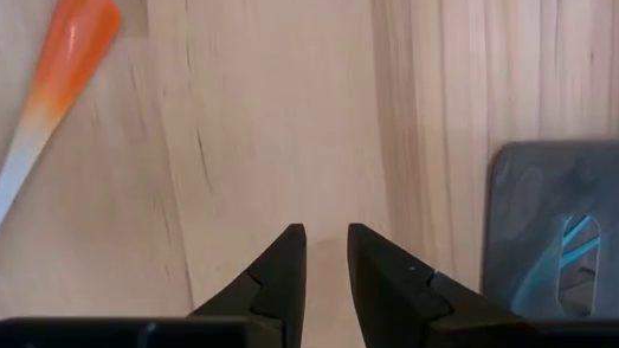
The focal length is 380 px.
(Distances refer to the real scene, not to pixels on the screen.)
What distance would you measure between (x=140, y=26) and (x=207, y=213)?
0.267 ft

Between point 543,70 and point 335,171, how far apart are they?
0.184m

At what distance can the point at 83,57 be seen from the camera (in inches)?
5.38

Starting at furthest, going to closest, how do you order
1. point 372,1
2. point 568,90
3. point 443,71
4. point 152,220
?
1. point 568,90
2. point 443,71
3. point 372,1
4. point 152,220

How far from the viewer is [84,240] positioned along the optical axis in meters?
0.146

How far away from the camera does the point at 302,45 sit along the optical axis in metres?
0.182

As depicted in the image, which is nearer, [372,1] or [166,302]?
[166,302]

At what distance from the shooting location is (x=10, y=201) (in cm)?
13.2

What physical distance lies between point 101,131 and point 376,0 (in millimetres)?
147

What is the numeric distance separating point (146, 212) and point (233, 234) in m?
0.040

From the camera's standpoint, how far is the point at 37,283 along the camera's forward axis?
0.460 feet

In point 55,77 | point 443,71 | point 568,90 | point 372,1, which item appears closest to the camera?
point 55,77

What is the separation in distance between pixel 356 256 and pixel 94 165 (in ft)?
0.354

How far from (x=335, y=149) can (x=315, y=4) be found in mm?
71

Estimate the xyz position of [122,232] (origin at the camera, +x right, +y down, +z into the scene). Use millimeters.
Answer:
(-76, 24, 153)

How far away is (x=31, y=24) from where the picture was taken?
0.130 metres

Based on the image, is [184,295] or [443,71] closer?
[184,295]

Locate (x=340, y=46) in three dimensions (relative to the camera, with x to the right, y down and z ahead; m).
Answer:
(0.015, -0.064, 0.192)

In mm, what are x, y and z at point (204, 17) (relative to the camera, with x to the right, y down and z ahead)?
(-44, -66, 159)

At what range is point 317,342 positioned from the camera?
0.206 metres

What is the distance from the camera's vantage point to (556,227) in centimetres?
21.7

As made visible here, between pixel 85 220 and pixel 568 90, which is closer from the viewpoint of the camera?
pixel 85 220

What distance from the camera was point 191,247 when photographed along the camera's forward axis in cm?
16.7
